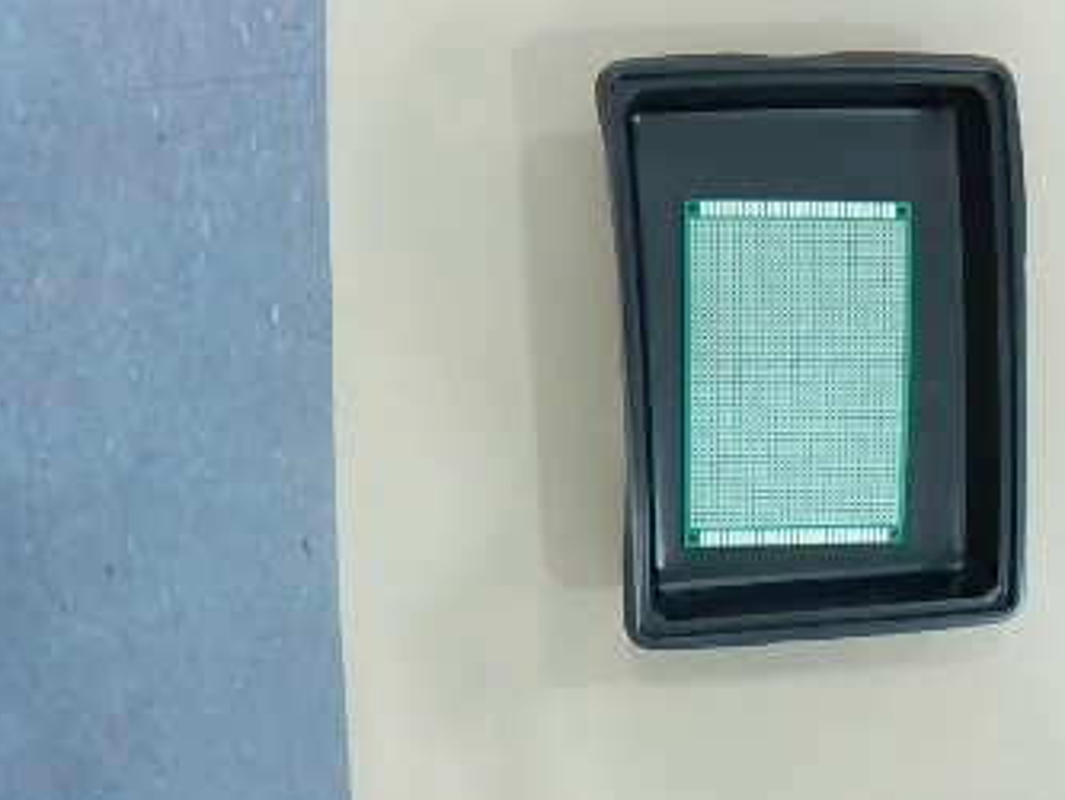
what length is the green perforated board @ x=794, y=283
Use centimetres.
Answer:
11.9 centimetres.
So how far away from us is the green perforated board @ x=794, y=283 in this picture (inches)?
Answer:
14.8 inches.
